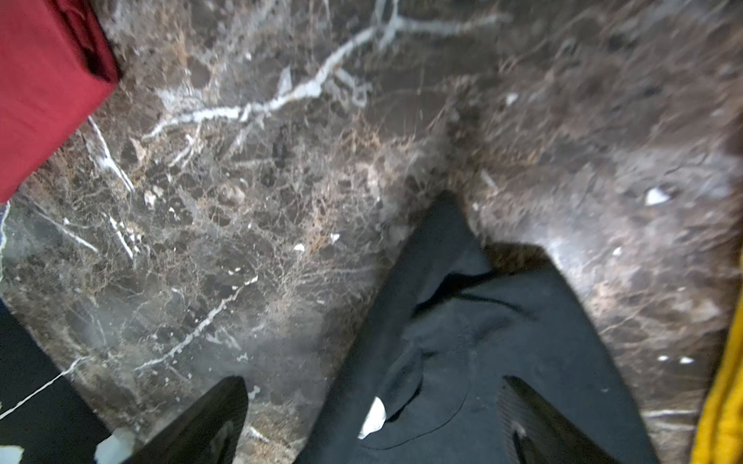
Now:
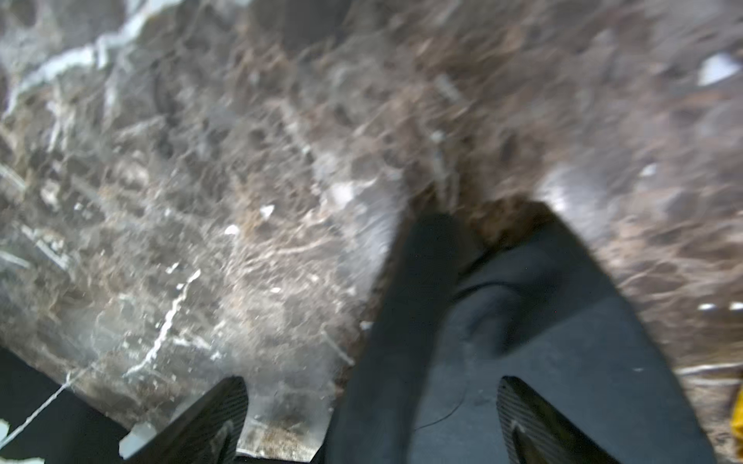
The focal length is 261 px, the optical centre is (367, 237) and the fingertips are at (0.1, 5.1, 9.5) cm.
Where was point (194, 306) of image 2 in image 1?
[240, 307]
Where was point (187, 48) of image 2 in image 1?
[311, 122]
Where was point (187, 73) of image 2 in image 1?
[305, 136]
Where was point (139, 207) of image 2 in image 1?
[227, 218]
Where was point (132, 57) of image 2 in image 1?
[267, 119]
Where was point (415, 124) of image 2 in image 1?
[462, 196]
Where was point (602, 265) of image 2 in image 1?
[588, 314]
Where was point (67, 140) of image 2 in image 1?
[189, 161]
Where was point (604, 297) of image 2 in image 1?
[581, 326]
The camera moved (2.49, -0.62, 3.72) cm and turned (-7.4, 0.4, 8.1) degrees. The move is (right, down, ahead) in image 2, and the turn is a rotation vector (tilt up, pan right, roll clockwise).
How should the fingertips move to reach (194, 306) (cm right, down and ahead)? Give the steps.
Match in image 1: (240, 307)
Lens distortion: small
With the camera's turn undone = (240, 307) rotated by (7.4, -0.4, -8.1) degrees = (250, 289)
Shift in x = 250 - 194 = 56 px
Pixels from centre = 250 - 367 = -117 px
Depth = (focal length * move right - pixels from centre * move ahead) / shift = (261 * 2.49 - (-117) * 3.72) / 56 = (649.89 - (-435.24)) / 56 = 1085.13 / 56 = 19.4 cm
Right of the camera ~ -13.0 cm
Down from the camera ~ 4.8 cm
From the fingertips = (right, down, depth) - fingertips = (-13.0, 4.8, 19.4) - (0.1, 5.1, 9.5) = (-13.1, -0.3, 9.9) cm
Between the fingers? no
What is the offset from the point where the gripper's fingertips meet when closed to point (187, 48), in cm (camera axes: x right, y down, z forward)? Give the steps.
Match in image 1: (311, 122)
Lens distortion: small
With the camera's turn undone = (311, 122) rotated by (7.4, -0.4, -8.1) degrees = (286, 89)
Shift in x = 286 - 187 = 99 px
Pixels from centre = 286 - 367 = -81 px
Depth = (focal length * move right - pixels from centre * move ahead) / shift = (261 * 2.49 - (-81) * 3.72) / 99 = (649.89 - (-301.32)) / 99 = 951.21 / 99 = 9.6 cm
Right of the camera ~ -6.7 cm
Down from the camera ~ -6.5 cm
From the fingertips = (right, down, depth) - fingertips = (-6.7, -6.5, 9.6) - (0.1, 5.1, 9.5) = (-6.8, -11.6, 0.1) cm
Between the fingers? no
